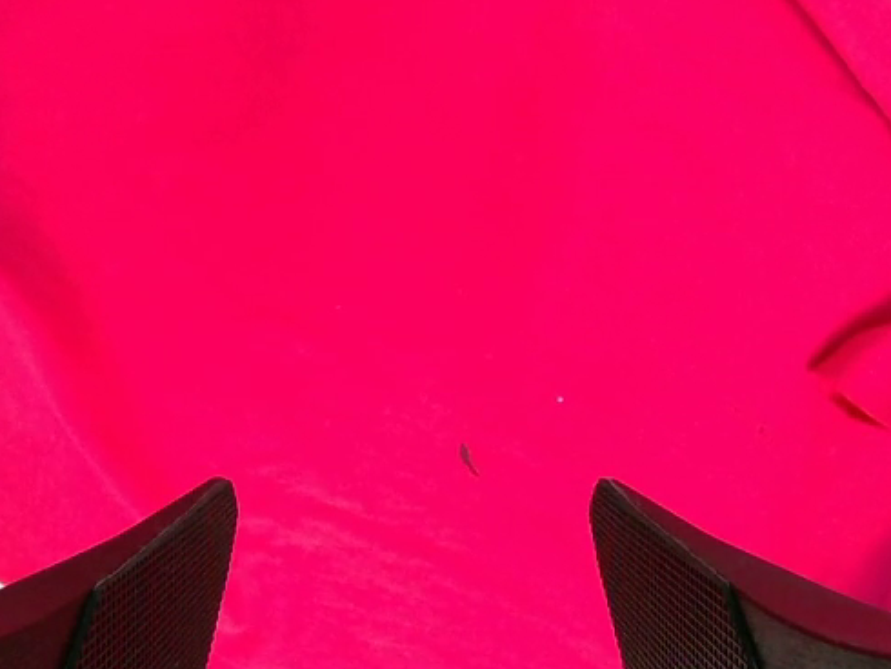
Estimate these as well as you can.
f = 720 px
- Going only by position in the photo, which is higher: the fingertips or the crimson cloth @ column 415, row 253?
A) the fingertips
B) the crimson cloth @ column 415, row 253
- B
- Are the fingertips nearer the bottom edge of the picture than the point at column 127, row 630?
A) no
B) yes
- A
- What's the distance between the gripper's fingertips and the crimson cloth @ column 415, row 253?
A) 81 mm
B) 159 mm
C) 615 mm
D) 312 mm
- B
